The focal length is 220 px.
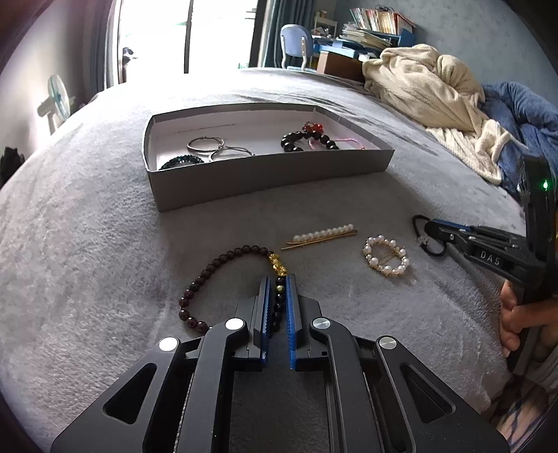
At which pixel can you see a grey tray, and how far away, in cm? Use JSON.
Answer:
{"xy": [265, 173], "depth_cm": 17.6}

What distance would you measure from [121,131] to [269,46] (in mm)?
2305

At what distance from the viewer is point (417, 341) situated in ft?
0.310

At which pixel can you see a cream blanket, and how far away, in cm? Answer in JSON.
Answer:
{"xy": [429, 91], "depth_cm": 63.9}

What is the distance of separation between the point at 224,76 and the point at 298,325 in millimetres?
1000

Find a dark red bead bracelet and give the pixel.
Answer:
[223,260]

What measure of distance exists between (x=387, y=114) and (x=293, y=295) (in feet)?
3.066

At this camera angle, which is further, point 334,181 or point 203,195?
point 334,181

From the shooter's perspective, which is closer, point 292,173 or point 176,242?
point 176,242

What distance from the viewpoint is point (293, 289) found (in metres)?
0.103

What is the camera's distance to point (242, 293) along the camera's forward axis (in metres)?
0.115

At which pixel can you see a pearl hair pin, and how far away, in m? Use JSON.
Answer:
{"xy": [323, 235], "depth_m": 0.159}

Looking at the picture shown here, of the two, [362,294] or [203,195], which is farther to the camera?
[203,195]

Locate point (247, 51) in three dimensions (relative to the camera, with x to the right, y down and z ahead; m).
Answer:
(-0.381, -2.129, 1.882)

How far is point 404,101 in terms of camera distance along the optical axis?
0.790 metres

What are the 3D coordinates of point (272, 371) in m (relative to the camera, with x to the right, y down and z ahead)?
(-0.003, 0.066, 0.085)

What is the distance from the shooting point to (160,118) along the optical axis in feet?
0.800

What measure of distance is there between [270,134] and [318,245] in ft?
0.693

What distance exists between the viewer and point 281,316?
108 mm

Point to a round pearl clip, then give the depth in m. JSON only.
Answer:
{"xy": [385, 256], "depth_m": 0.153}

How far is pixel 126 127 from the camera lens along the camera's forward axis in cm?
28.2

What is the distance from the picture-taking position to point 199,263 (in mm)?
125
